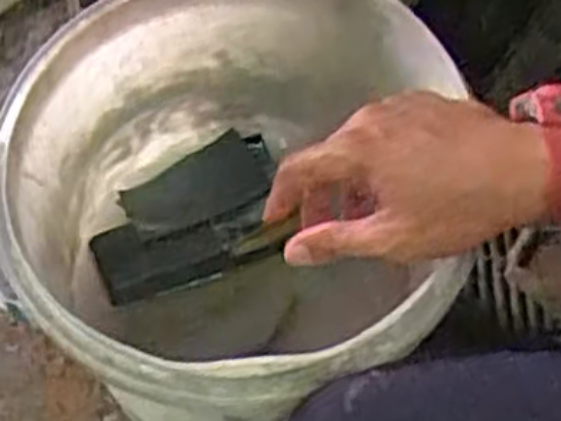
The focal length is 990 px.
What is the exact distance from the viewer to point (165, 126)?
75.2 centimetres

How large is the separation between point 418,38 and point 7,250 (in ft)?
0.932

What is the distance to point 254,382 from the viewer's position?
20.64 inches

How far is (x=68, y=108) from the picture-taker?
65.2cm

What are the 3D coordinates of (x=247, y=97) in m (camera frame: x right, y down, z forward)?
(-0.025, -0.085, 0.743)

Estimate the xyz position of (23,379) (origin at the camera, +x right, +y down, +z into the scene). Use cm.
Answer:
(-21.6, 14.3, 82.2)

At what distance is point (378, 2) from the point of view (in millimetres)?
585

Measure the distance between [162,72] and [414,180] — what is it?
0.256m

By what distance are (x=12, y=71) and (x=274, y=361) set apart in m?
0.547

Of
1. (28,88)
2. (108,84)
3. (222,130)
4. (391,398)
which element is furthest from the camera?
(222,130)

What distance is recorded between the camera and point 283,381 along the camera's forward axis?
1.725 feet

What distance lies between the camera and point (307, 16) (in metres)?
0.631

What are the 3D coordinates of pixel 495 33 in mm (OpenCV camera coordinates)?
(170, -140, 801)

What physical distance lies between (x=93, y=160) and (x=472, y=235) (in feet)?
1.013

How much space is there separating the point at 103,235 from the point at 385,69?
246mm

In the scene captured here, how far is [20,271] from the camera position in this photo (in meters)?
0.544

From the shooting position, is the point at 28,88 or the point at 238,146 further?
the point at 238,146

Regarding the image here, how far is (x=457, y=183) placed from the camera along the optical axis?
0.506m

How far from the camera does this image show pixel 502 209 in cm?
51.4

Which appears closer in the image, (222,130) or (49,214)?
(49,214)

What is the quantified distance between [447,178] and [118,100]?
278 mm

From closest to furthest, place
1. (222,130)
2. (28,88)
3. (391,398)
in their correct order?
(391,398)
(28,88)
(222,130)

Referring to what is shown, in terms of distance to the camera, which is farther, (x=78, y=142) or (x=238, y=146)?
(x=238, y=146)
